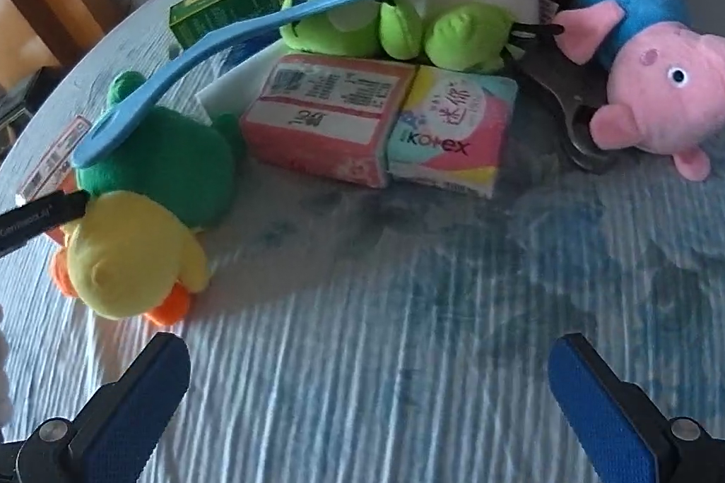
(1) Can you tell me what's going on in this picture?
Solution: A gripper with two blue-padded fingers is held over a cloth-covered surface scattered with plush toys, small packages and a few other items.
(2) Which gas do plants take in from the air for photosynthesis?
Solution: Carbon dioxide
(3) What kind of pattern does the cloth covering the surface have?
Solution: It has thin ridged stripes with blotchy darker blue patches.
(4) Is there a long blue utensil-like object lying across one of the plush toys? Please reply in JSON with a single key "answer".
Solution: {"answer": "yes"}
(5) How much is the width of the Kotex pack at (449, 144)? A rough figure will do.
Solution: 7 centimetres
